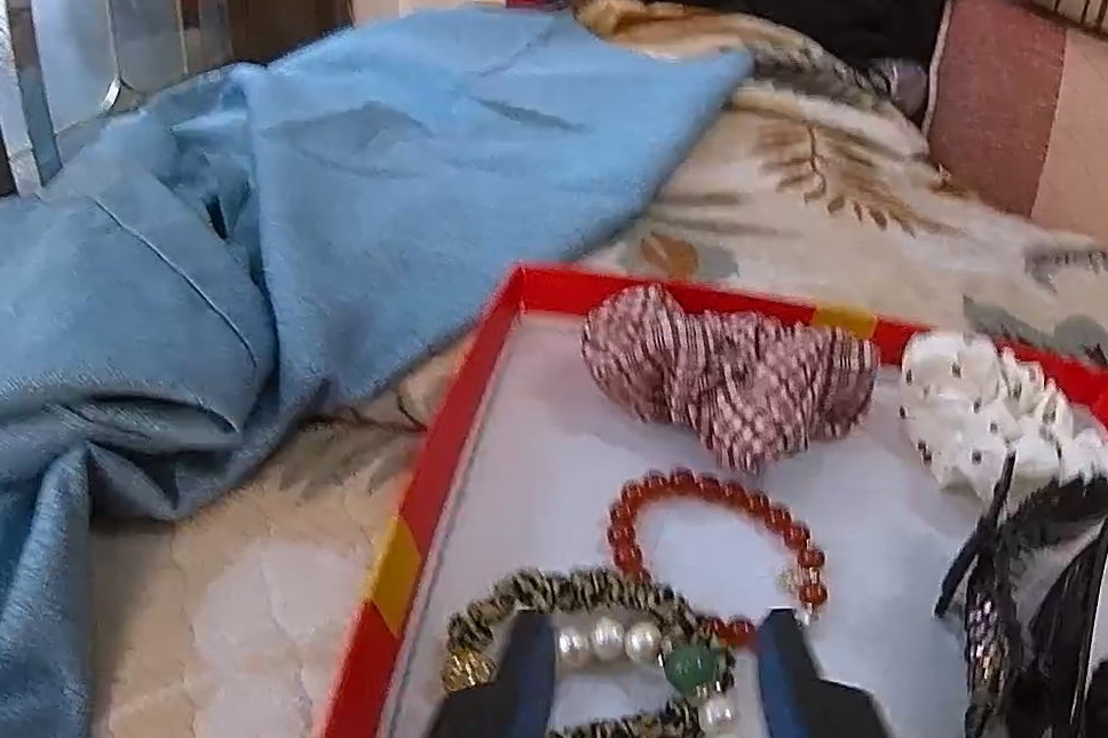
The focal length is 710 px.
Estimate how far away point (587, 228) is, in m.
0.33
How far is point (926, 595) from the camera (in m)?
0.19
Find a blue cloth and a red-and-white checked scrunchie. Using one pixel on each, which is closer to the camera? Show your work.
Blue cloth: pixel (266, 241), depth: about 23.4 cm
Red-and-white checked scrunchie: pixel (756, 387), depth: about 19.5 cm
Comparison: 19.5 < 23.4
Answer: red-and-white checked scrunchie
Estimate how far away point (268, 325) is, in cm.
21.1
